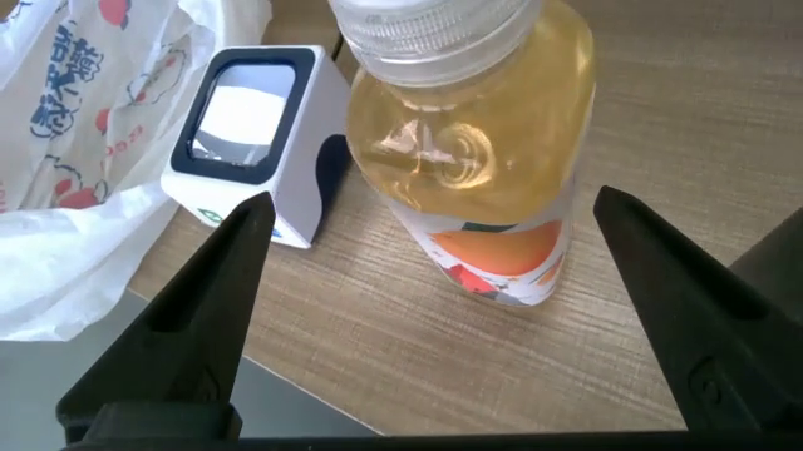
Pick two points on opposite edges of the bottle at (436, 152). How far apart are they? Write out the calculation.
True size ~ 5.6 cm
Endpoints: (351, 152), (577, 152)
Apparent size = 577 - 351 = 226 px
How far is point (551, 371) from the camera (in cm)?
19.6
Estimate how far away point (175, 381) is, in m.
0.067
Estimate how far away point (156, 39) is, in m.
0.404
